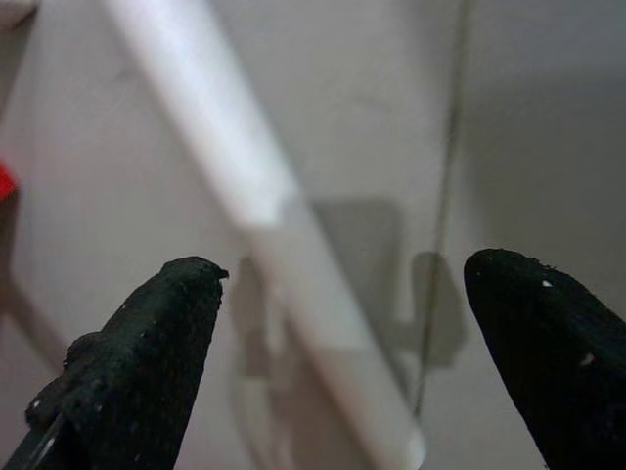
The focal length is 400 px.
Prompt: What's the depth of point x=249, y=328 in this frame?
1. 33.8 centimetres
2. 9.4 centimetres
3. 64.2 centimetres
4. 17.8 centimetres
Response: 4

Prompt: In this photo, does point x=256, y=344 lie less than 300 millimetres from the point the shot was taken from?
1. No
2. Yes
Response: 2

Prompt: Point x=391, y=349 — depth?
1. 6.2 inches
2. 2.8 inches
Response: 1

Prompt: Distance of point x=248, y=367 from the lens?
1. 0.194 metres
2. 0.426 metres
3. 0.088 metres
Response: 1

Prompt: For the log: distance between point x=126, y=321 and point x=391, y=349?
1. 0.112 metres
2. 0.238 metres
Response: 1

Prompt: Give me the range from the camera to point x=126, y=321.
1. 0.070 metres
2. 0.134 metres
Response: 1

